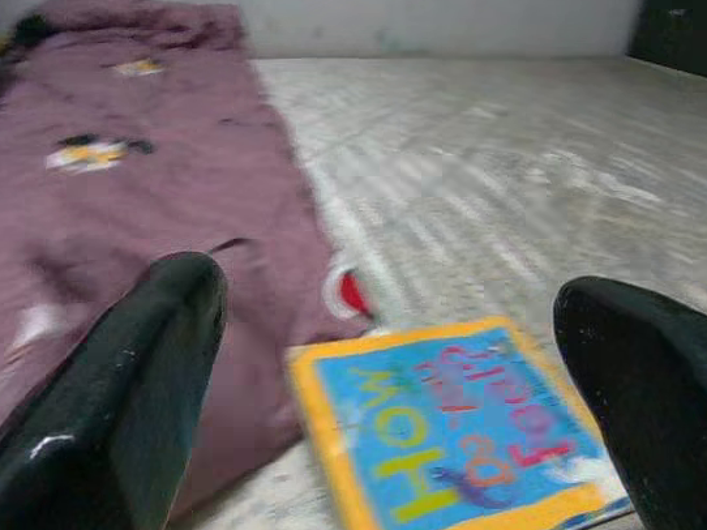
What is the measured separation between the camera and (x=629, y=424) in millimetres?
79

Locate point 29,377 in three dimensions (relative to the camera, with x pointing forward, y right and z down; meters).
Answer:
(0.277, -0.169, 0.059)

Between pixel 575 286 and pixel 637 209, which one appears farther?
pixel 637 209

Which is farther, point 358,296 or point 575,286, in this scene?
point 358,296

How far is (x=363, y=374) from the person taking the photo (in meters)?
0.36

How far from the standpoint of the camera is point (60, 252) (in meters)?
0.33

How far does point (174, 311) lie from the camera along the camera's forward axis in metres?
0.08

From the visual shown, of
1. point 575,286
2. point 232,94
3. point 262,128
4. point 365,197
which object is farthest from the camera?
point 232,94

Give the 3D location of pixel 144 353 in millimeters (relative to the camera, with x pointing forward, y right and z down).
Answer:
(67, -27, 11)

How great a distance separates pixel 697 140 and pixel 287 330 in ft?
3.04

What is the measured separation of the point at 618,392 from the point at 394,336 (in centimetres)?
32.3

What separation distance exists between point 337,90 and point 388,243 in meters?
0.65

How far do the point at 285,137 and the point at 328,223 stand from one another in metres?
0.24

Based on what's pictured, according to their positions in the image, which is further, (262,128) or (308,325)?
(262,128)

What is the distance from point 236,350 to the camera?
32.7 cm

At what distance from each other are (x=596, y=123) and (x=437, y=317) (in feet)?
2.45

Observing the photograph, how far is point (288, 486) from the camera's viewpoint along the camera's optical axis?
0.31 meters

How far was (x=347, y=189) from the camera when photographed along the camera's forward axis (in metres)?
0.68

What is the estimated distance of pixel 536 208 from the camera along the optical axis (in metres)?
0.66

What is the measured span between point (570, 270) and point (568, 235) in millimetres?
82

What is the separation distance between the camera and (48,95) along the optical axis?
0.87 metres

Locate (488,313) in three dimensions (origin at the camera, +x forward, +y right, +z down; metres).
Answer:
(0.468, 0.120, 0.043)

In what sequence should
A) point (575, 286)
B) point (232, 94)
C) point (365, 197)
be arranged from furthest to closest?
point (232, 94) → point (365, 197) → point (575, 286)
